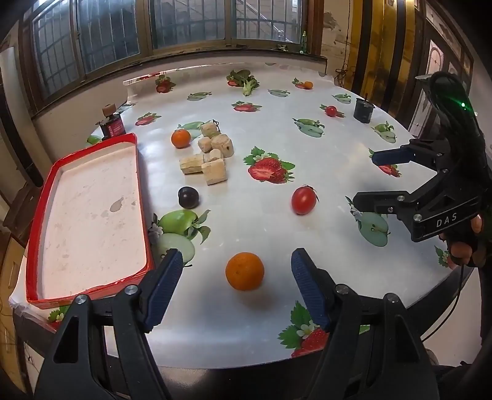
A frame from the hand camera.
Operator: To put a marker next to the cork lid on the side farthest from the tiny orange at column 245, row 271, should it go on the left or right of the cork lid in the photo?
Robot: left
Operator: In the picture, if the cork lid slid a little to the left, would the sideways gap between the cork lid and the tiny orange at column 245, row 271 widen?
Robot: yes
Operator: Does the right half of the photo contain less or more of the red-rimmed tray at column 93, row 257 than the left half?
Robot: less
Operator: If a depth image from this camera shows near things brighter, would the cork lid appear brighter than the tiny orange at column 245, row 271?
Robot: no
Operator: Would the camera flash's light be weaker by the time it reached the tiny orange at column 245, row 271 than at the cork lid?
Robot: no
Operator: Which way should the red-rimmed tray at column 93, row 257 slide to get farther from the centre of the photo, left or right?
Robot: left
